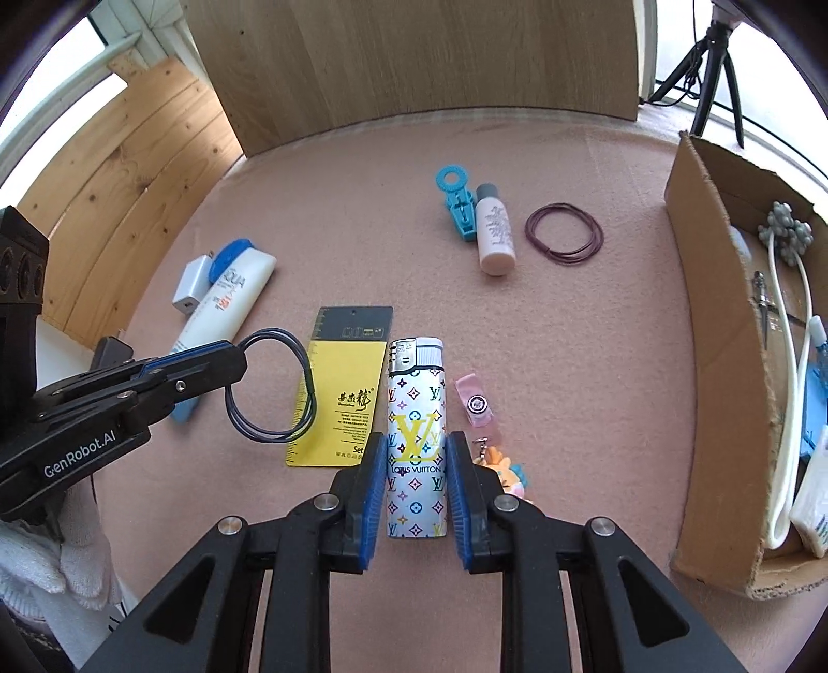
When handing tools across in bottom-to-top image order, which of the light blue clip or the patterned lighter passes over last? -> the light blue clip
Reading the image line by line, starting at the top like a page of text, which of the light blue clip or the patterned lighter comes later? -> the patterned lighter
